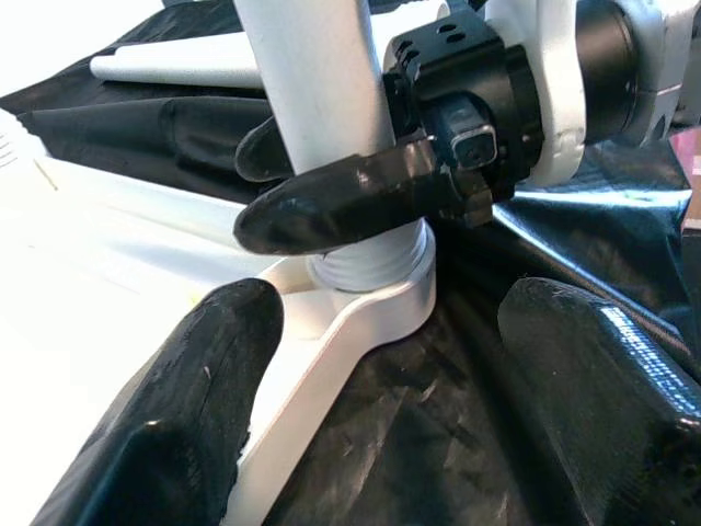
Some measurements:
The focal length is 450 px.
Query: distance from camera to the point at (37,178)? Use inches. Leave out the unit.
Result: 11.1
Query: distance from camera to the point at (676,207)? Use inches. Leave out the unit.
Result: 8.5
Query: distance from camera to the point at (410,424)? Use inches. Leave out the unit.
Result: 6.7
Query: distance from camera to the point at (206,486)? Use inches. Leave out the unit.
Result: 2.6
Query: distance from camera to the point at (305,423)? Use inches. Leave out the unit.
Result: 6.3
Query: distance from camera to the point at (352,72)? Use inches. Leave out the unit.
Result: 5.1
